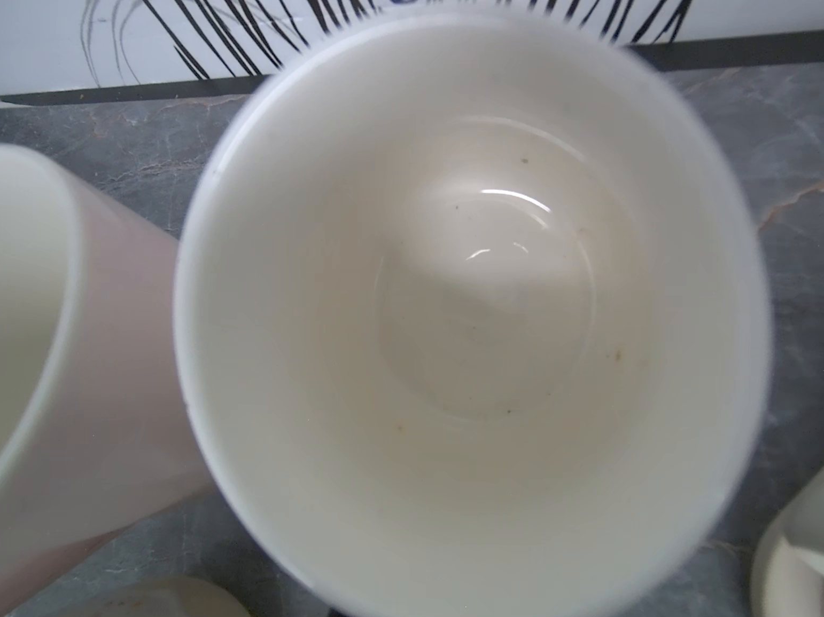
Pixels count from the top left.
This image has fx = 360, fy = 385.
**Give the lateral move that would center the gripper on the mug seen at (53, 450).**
2.4 in left to line up with the mug seen at (53, 450).

